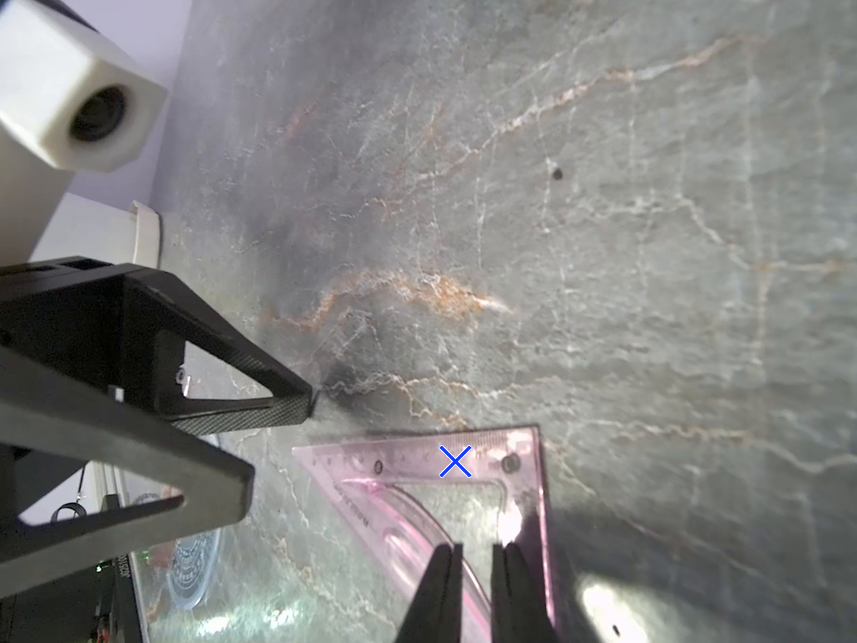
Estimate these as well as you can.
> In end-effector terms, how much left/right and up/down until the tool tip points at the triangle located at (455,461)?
Left by 0.6 cm / up by 0.4 cm.
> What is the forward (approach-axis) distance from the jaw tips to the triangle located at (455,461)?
2.9 cm.
